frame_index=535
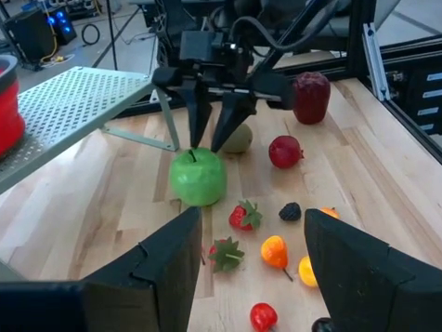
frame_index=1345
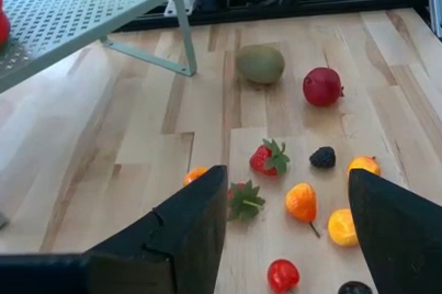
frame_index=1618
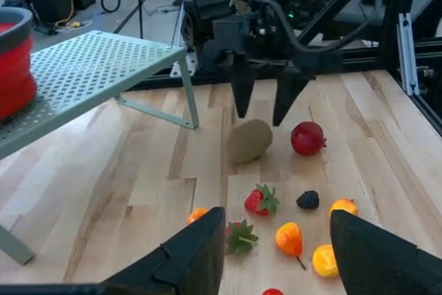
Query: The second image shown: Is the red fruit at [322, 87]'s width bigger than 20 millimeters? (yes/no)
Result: Yes.
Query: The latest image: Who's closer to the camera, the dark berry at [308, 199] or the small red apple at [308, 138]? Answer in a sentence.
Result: Of the dark berry at [308, 199] and the small red apple at [308, 138], the camera is closer to the dark berry.
